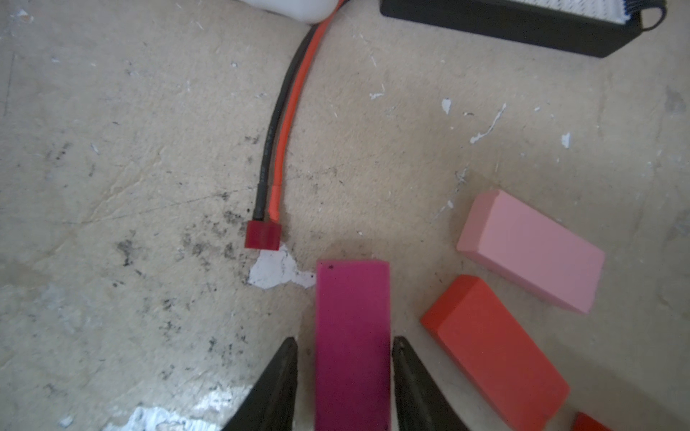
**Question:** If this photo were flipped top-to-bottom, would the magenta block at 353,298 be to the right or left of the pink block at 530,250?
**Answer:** Left

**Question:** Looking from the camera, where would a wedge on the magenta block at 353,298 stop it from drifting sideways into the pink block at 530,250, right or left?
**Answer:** Right

